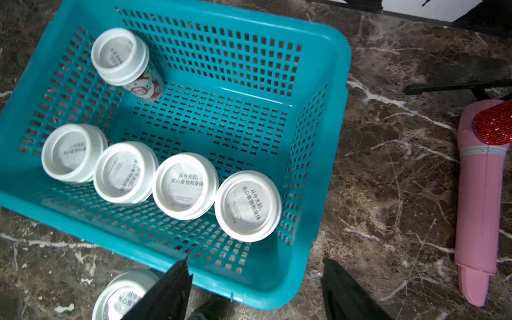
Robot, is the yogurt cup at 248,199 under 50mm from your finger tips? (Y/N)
N

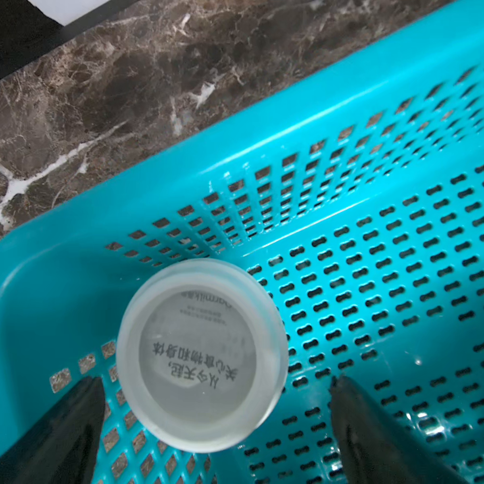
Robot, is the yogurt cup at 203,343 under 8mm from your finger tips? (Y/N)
N

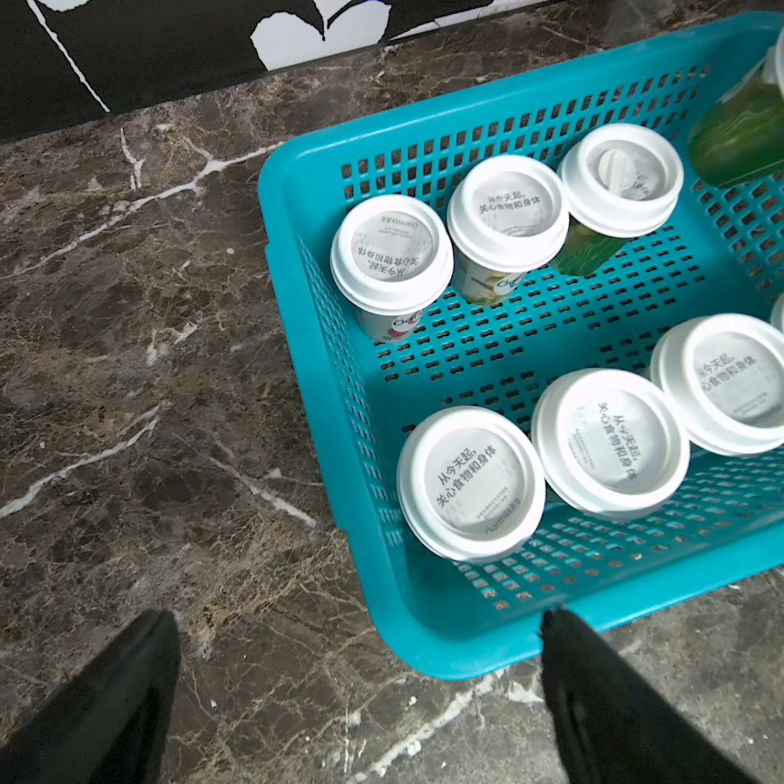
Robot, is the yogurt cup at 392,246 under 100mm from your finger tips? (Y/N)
N

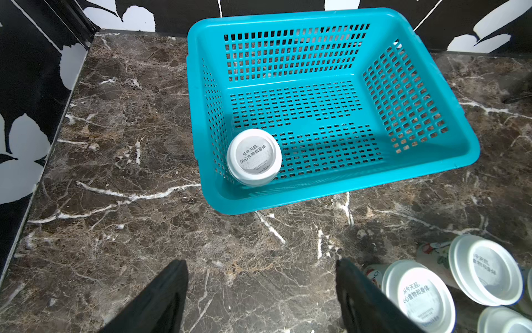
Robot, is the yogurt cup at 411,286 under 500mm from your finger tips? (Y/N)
Y

